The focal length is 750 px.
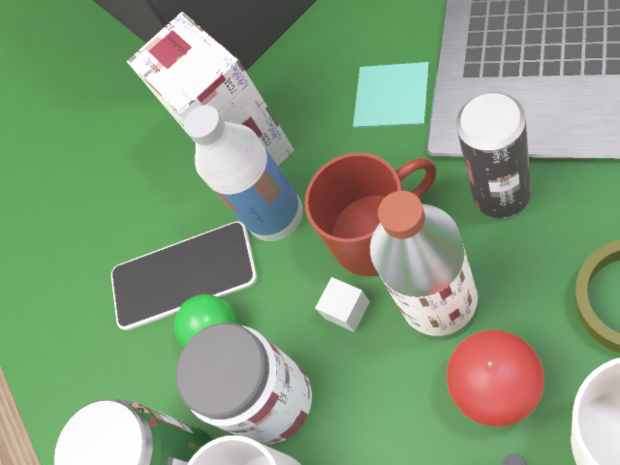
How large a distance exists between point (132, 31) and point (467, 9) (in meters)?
0.407

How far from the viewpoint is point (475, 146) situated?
1.891 feet

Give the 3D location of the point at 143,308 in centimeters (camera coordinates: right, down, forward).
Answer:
(-16.5, 7.6, 75.0)

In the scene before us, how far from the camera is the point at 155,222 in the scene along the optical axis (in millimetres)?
799

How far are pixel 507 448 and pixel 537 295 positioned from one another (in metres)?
0.132

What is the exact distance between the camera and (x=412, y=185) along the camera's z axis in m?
0.727

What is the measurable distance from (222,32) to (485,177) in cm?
33.5

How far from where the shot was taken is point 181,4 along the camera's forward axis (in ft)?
2.391

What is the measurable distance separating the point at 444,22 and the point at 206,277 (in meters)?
0.359

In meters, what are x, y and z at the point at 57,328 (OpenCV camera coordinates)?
(-0.261, 0.100, 0.781)

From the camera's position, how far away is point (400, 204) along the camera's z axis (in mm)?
502

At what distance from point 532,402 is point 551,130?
0.863 feet

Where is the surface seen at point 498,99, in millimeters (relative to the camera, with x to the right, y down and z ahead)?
(147, -104, 584)

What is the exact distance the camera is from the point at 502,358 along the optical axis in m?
0.567

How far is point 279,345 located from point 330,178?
16.2cm

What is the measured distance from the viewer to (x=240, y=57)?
82.8cm

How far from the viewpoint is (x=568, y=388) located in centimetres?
61.0

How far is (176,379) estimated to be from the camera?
582mm
